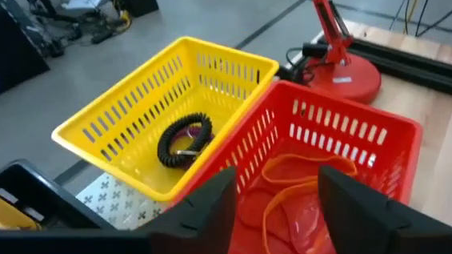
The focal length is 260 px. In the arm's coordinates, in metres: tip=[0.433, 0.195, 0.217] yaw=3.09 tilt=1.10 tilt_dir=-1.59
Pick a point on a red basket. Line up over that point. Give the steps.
Red basket: at (302, 122)
Going straight down, the gripper lands at: (278, 250)
Gap right in the image ≈ 0.025 m
Gap up in the image ≈ 0.094 m
Image right, in the arm's axes = (cos(yaw), sin(yaw)) = (cos(3.09), sin(3.09)) = (-0.999, 0.052)
Image up, in the arm's axes = (-sin(yaw), cos(yaw)) = (-0.052, -0.999)
Move = gap right * image right + gap up * image up = 0.025 * (-0.999, 0.052) + 0.094 * (-0.052, -0.999) = (-0.030, -0.093) m
Target = tip + move = (0.433, 0.195) + (-0.030, -0.093) = (0.403, 0.102) m
Distance to move = sqrt((-0.030)^2 + (-0.093)^2) = 0.098 m
Lined up to begin with (within 0.02 m)? 0.098 >= 0.02, so no
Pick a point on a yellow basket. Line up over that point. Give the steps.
Yellow basket: at (204, 78)
Going straight down, the gripper lands at: (278, 250)
Gap right in the image ≈ -0.071 m
Gap up in the image ≈ 0.172 m
Image right, in the arm's axes = (cos(yaw), sin(yaw)) = (cos(3.09), sin(3.09)) = (-0.999, 0.052)
Image up, in the arm's axes = (-sin(yaw), cos(yaw)) = (-0.052, -0.999)
Move = gap right * image right + gap up * image up = -0.071 * (-0.999, 0.052) + 0.172 * (-0.052, -0.999) = (0.062, -0.176) m
Target = tip + move = (0.433, 0.195) + (0.062, -0.176) = (0.495, 0.019) m
Distance to move = sqrt(0.062^2 + (-0.176)^2) = 0.187 m
Lined up to begin with (within 0.02 m)? 0.187 >= 0.02, so no
